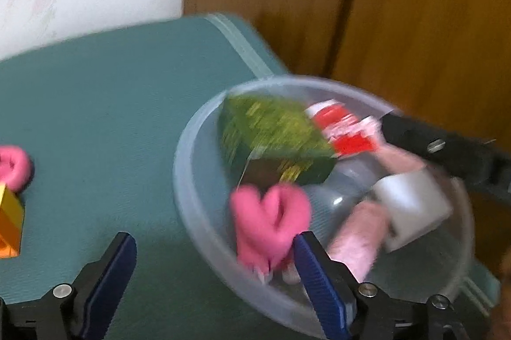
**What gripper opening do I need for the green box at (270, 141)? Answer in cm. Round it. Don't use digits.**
Seven centimetres

